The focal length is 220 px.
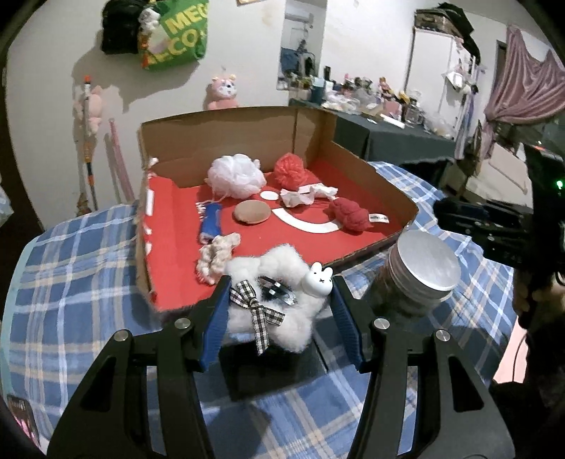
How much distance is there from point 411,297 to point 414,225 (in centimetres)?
29.9

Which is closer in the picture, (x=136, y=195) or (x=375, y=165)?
(x=375, y=165)

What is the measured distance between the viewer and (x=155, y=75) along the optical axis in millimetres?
770

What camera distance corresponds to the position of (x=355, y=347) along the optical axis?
0.069 metres

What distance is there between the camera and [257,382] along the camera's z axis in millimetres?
109

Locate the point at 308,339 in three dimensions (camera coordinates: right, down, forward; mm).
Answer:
(13, 55, 95)

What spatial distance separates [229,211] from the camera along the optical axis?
331 millimetres

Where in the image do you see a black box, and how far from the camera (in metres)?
[268, 370], 0.116 metres

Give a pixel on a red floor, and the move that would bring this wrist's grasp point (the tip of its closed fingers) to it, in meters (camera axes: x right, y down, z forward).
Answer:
(176, 247), offset (-0.130, -0.007, 0.120)

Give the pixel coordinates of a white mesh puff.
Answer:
(235, 174)

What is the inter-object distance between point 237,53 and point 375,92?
1029 millimetres

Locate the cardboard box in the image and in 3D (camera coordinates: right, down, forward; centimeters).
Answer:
(247, 127), at (-5.9, -17.3, 35.6)

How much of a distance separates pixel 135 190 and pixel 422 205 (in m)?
1.392

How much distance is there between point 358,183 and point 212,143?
27.1cm

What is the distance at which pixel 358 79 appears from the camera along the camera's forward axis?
119.2cm

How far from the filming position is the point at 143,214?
8.89 inches

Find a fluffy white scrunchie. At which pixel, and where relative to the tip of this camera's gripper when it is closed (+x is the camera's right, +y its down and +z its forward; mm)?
(272, 282), offset (-4, -5, -18)

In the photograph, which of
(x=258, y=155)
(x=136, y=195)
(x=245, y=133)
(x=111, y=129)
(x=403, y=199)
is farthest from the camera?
(x=136, y=195)

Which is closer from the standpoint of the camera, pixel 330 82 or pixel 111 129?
pixel 111 129

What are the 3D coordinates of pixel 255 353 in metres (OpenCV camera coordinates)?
(-0.016, 0.084, 0.125)

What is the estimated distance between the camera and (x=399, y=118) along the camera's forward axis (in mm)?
1218

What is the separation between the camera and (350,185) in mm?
392
